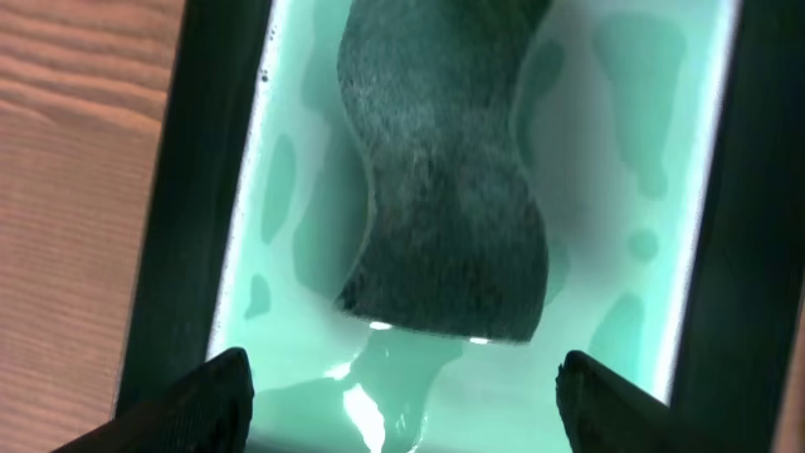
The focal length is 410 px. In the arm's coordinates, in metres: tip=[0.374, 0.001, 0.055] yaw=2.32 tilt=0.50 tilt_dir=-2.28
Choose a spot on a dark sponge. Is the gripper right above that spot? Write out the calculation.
Dark sponge: at (448, 277)
Where the gripper would land: (409, 340)
Gap right in the image ≈ 0.012 m
Gap up in the image ≈ 0.020 m
Image right, in the arm's axes = (cos(yaw), sin(yaw)) = (cos(2.32), sin(2.32)) = (-0.681, 0.732)
Image up, in the arm's axes = (-sin(yaw), cos(yaw)) = (-0.732, -0.681)
Move = gap right × image right + gap up × image up = 0.012 × (-0.681, 0.732) + 0.020 × (-0.732, -0.681) = (-0.023, -0.005) m
Goal = tip + move = (0.374, 0.001) + (-0.023, -0.005) = (0.351, -0.004) m
Distance to move = √((-0.023)² + (-0.005)²) = 0.024 m
Lined up (within 0.02 m)? 0.024 ≥ 0.02, so no
